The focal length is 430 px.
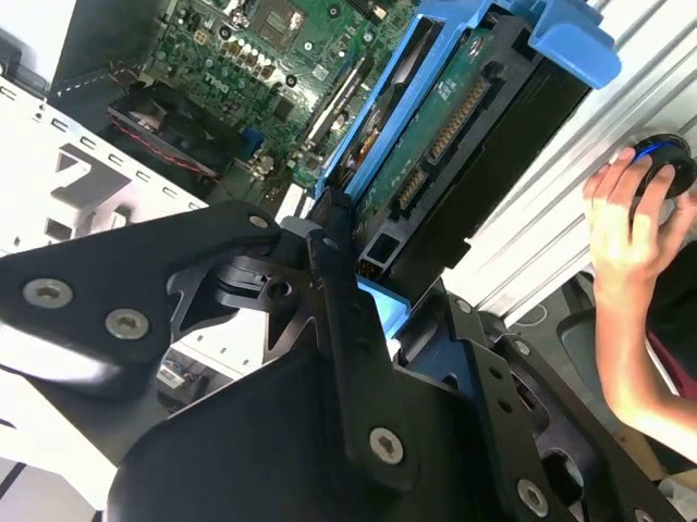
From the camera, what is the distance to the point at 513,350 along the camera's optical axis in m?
0.116

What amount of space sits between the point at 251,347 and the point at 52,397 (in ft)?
2.029

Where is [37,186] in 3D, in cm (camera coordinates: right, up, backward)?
(-38.9, 9.1, -53.8)

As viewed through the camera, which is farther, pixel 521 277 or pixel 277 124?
pixel 521 277

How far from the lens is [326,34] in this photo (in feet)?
1.320

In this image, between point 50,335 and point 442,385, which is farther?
point 442,385

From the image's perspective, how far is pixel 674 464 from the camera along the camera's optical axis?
1.769 m

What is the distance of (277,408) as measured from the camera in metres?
0.069

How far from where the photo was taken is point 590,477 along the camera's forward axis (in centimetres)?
8.8

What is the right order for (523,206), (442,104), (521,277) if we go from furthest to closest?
(521,277) > (523,206) > (442,104)

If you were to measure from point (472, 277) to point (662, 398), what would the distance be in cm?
34.8

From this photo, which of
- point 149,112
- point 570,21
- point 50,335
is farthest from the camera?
point 149,112

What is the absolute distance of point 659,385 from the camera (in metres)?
0.613

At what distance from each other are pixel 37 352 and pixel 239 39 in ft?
1.354

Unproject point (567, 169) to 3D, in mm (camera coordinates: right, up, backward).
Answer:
(244, 99, -474)

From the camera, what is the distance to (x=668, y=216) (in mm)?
446

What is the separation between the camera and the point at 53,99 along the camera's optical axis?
315 millimetres

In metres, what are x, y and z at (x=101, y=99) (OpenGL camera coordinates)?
(-0.202, 0.132, -0.354)

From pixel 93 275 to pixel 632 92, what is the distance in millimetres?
511

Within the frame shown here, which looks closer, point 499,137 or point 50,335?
point 50,335

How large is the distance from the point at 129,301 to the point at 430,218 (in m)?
0.079

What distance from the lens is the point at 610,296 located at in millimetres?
524

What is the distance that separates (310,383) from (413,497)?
2.5cm
